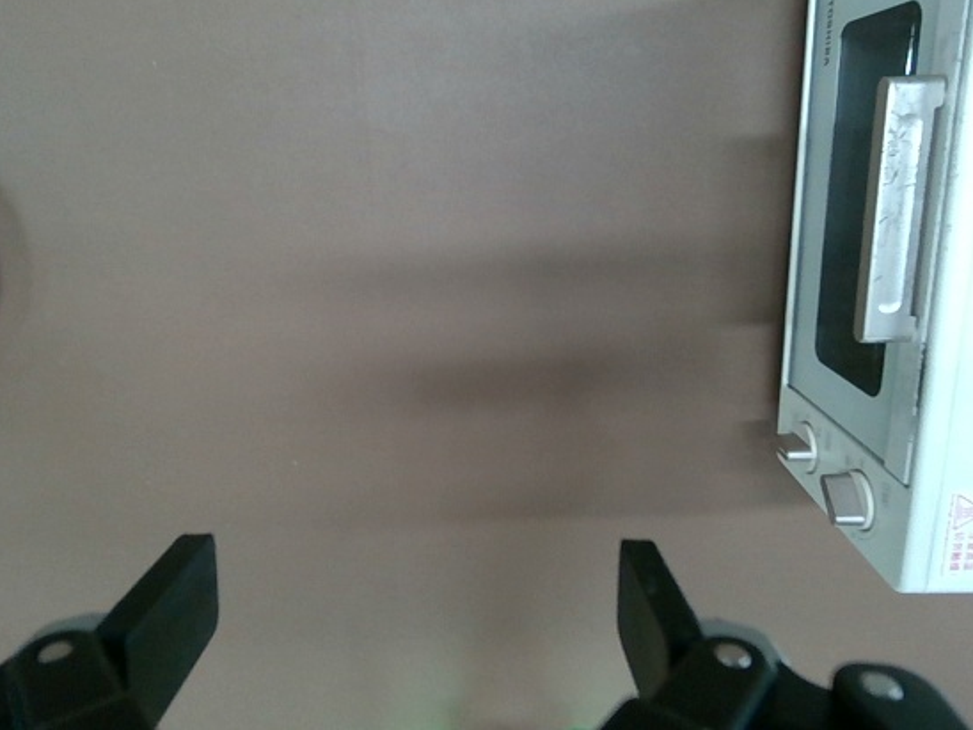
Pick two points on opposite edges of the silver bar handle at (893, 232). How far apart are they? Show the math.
Real size ≈ 13.6 cm
Edges: (881, 343), (912, 77)
Size in the image = √((912 - 881)² + (343 - 77)²) = 268 px
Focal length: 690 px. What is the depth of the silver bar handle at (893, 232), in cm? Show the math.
Distance = focal length · real size / size in the image = 690 · 13.6 / 268 = 35.0 cm
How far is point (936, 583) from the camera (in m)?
0.38
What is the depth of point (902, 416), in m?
0.38
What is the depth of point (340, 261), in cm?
55.0
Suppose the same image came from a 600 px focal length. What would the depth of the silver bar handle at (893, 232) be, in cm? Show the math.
Distance = focal length · real size / size in the image = 600 · 13.6 / 268 = 30.4 cm
